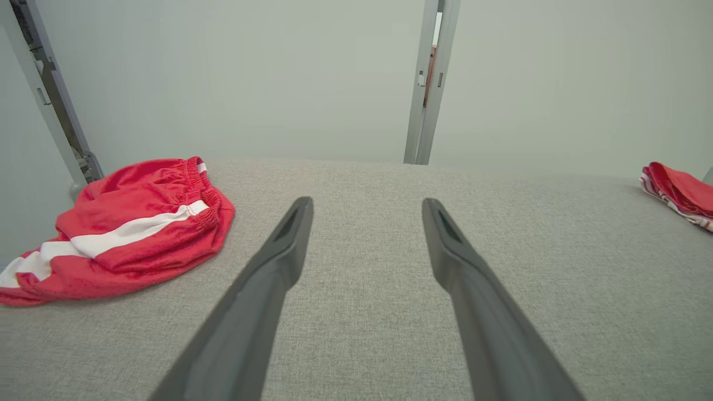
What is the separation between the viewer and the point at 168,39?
0.677 m

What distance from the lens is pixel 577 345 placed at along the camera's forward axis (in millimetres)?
213

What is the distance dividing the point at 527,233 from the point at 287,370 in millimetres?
300

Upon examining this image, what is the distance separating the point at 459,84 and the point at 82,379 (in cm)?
83.2

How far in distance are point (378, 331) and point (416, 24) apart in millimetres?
692

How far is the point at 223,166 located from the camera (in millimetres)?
472

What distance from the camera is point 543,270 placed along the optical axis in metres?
0.275

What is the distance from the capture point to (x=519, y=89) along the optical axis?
721 millimetres

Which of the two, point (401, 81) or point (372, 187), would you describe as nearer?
point (372, 187)

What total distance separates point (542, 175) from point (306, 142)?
0.598m

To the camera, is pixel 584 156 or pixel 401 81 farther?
pixel 584 156

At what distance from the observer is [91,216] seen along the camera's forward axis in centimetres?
27.2

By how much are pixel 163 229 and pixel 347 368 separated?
21.4 centimetres

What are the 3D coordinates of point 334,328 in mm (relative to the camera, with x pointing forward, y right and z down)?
(219, -18, 112)

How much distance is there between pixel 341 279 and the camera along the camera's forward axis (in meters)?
0.258

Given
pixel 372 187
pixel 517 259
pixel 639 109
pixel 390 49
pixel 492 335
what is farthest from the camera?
pixel 639 109

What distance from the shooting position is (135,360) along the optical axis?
19.2cm

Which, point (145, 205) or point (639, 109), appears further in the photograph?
point (639, 109)

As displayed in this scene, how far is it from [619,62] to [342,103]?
741 millimetres

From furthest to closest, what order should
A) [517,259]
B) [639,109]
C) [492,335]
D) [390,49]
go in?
[639,109], [390,49], [517,259], [492,335]

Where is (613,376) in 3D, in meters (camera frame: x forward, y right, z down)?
(0.194, 0.197, 0.143)

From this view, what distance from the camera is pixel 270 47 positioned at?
26.96 inches

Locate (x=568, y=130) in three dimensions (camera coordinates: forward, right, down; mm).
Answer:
(774, 619, -177)
